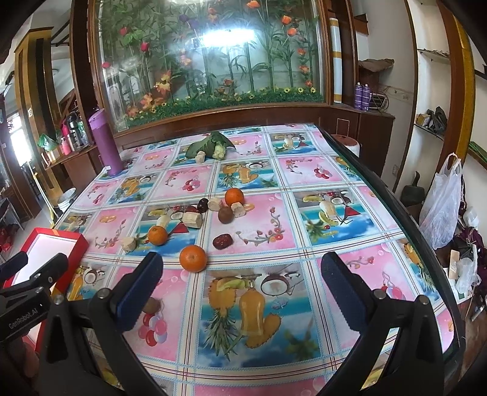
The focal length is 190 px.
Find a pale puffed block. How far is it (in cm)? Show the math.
Location: (193, 220)
Edge pixels: (182, 218), (202, 221)
Size in pixels = √((202 - 182)² + (221 - 218)²) = 20 px
Actual size ≈ 3.2 cm
Distance from the camera = focal length × actual size / size in pixels = 190 × 3.2 / 20 = 30.4 cm
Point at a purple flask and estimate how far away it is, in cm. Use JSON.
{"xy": [99, 122], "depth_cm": 40.6}
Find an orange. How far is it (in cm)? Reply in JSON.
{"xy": [193, 259], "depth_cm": 21.4}
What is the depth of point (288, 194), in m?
0.335
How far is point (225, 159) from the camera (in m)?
0.482
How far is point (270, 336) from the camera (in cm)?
15.3
